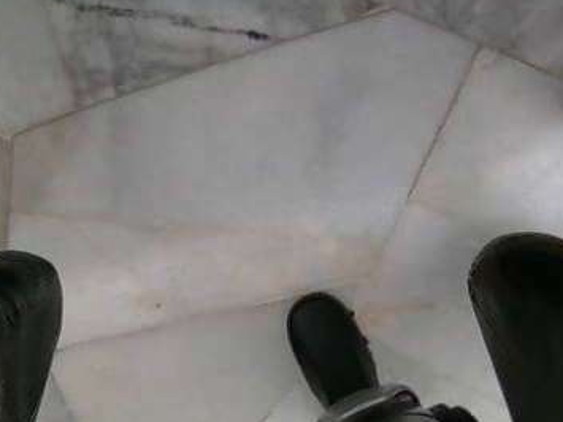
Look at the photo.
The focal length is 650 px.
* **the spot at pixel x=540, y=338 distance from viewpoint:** 8.7 cm
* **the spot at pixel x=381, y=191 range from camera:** 65.1 cm
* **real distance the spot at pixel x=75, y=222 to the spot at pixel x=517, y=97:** 45.6 cm
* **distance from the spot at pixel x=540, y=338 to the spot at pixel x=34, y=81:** 65.0 cm
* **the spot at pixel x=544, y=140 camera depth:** 65.0 cm
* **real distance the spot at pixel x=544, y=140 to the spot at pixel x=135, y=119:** 40.1 cm
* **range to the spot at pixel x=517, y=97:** 65.0 cm
